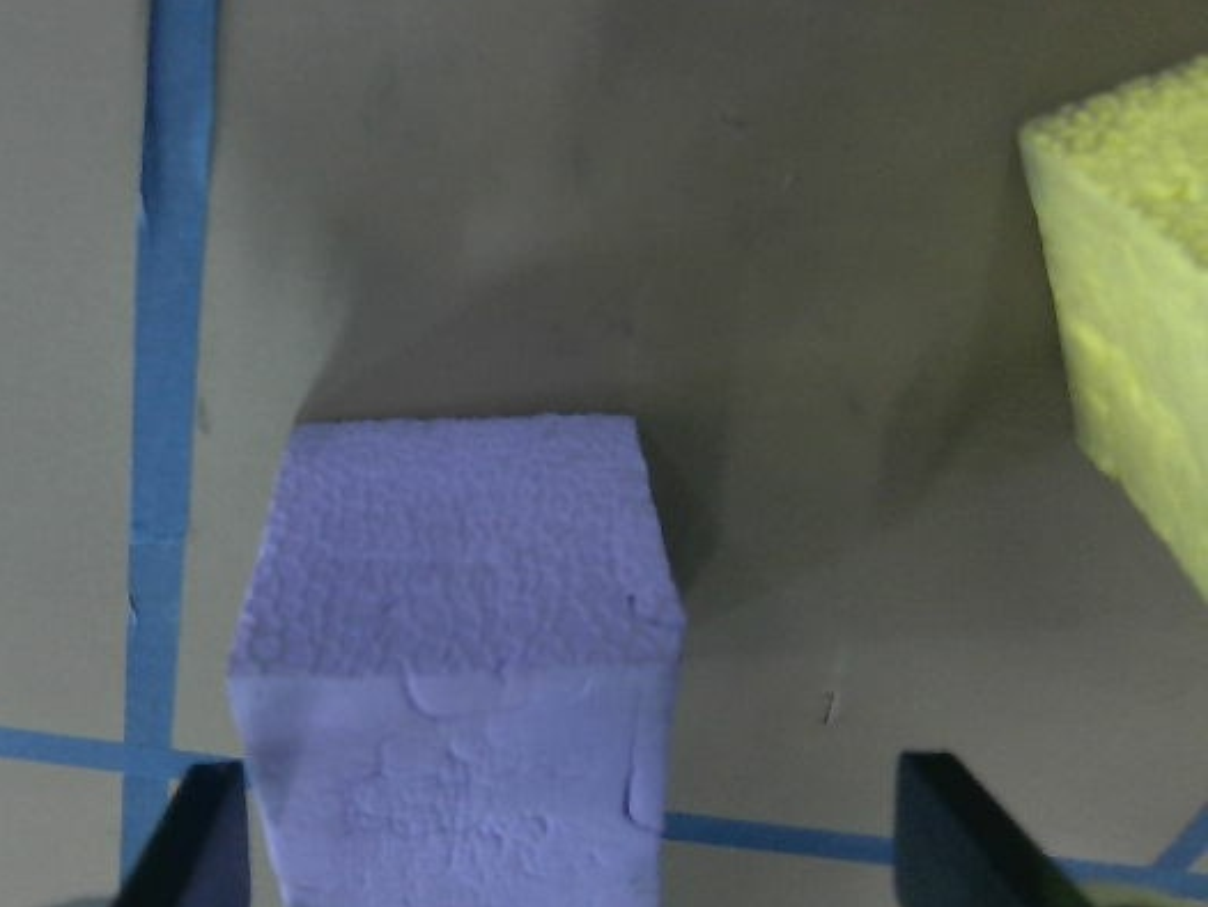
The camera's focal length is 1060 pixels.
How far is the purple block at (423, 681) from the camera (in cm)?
13.1
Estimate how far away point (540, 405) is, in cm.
18.1
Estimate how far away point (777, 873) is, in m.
0.252
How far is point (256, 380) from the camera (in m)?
0.177
